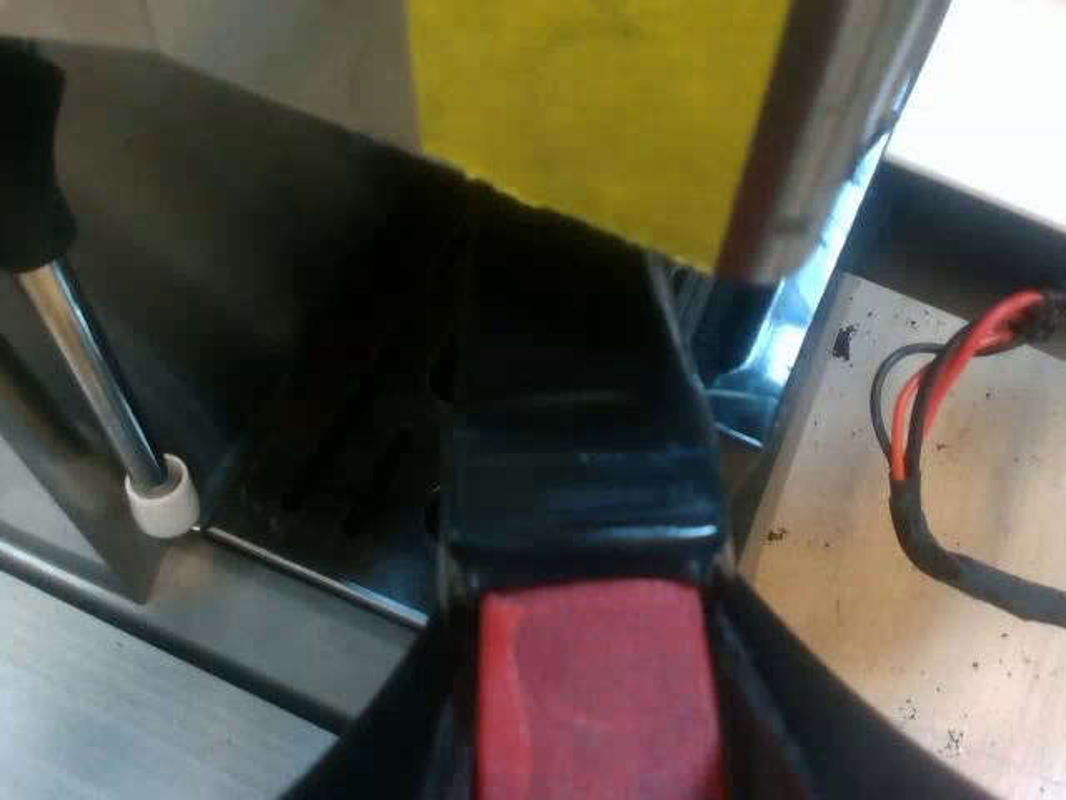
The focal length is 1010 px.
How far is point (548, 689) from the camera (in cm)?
8.2
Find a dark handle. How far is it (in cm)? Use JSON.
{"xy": [39, 229], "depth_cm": 14.3}
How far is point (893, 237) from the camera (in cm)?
37.1
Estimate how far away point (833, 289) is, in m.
0.292
